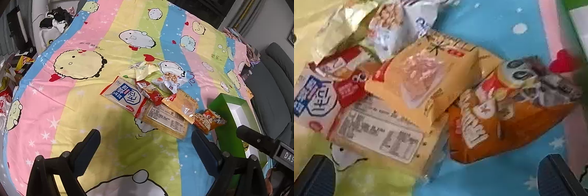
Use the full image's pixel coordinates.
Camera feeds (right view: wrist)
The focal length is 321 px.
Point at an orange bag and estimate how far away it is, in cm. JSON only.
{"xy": [503, 118], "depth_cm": 20.4}
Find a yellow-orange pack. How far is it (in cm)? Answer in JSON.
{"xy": [425, 76], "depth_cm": 24.5}
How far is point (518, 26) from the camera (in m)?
0.286
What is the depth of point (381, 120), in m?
0.265
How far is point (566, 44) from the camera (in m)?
0.231
